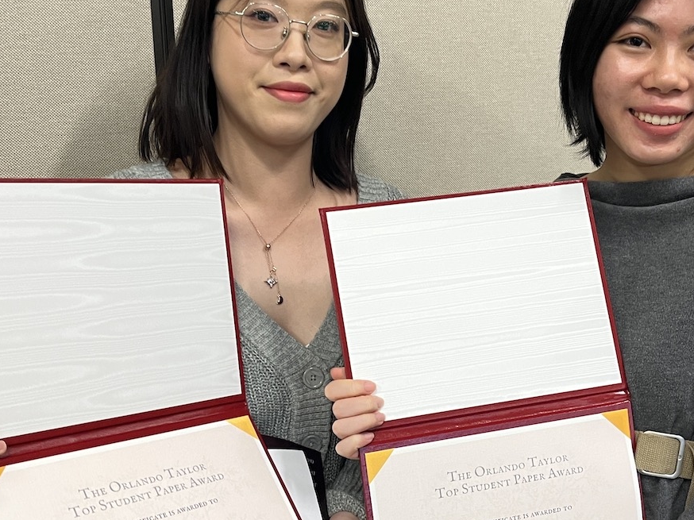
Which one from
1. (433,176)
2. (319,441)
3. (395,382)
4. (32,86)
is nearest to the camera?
(395,382)

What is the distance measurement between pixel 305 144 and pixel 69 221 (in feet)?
1.22

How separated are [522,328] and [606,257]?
0.55ft

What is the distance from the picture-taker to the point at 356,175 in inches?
47.4

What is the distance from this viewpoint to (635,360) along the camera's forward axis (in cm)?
88

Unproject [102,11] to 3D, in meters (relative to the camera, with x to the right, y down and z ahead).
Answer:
(-0.36, -0.37, 1.25)

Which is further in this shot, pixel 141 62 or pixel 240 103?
pixel 141 62

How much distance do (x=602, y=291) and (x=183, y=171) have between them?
0.56 metres

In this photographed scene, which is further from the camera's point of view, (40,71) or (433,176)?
(433,176)

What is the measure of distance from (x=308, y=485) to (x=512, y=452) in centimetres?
26

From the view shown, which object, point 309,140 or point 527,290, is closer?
point 527,290

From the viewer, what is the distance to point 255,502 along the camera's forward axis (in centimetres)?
84

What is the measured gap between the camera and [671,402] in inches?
33.7

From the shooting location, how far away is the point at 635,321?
889mm

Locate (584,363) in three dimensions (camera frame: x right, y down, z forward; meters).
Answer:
(0.25, 0.11, 0.85)

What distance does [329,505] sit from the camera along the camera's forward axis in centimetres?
100

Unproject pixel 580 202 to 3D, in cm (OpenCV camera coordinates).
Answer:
(26, -6, 88)

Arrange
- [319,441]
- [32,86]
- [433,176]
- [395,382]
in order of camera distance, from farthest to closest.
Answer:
1. [433,176]
2. [32,86]
3. [319,441]
4. [395,382]

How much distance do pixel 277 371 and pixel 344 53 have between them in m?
0.40

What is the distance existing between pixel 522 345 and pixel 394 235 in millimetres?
181

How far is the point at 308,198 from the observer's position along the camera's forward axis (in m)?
1.13

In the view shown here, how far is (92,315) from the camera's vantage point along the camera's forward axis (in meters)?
0.83

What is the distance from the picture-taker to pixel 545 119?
155cm
